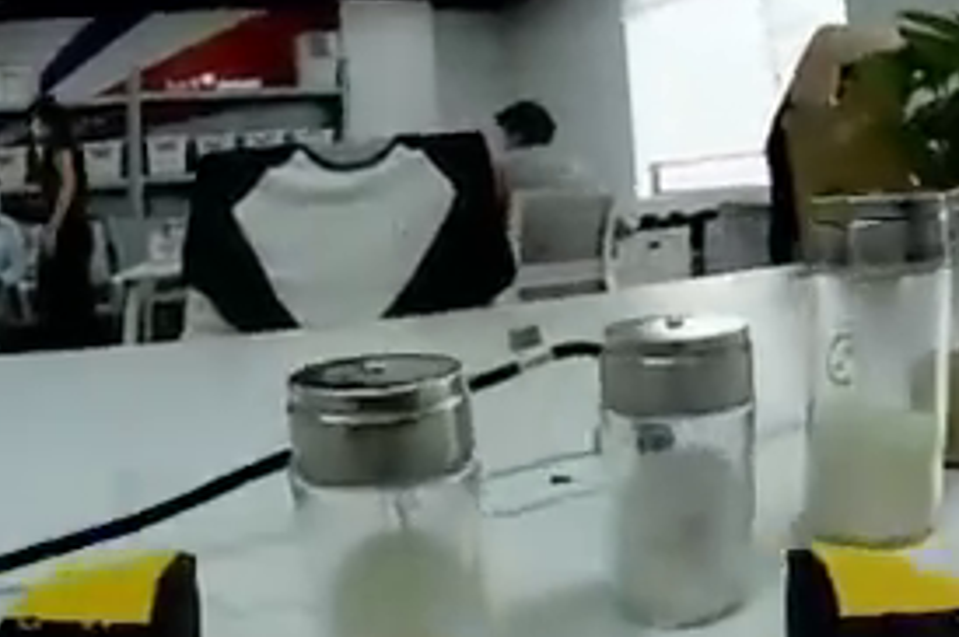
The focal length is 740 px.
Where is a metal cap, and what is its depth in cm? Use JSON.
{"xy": [379, 418], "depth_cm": 15.3}
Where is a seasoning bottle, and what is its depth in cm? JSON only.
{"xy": [673, 372], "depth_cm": 18.9}
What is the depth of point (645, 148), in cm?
423.6
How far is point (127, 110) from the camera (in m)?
4.345
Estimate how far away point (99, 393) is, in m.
0.526
